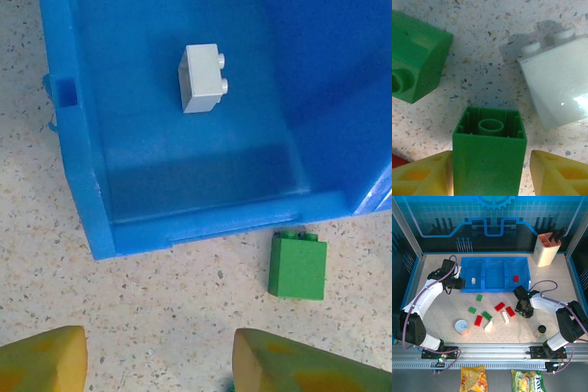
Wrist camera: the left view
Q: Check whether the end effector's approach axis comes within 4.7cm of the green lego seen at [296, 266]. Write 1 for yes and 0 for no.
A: 0
